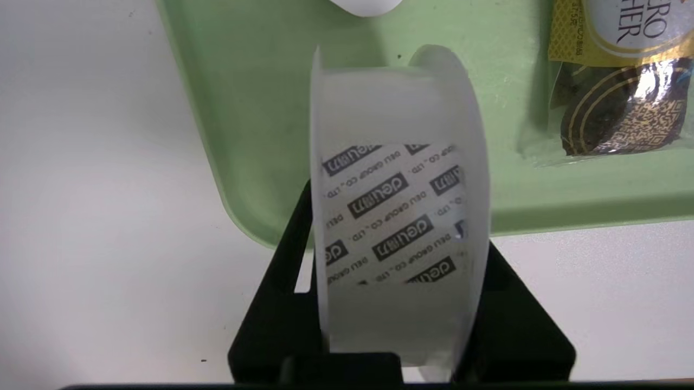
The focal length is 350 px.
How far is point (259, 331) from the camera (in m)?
0.074
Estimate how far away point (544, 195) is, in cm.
17.4
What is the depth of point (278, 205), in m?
0.181
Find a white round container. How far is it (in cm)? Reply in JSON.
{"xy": [398, 216], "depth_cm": 7.4}
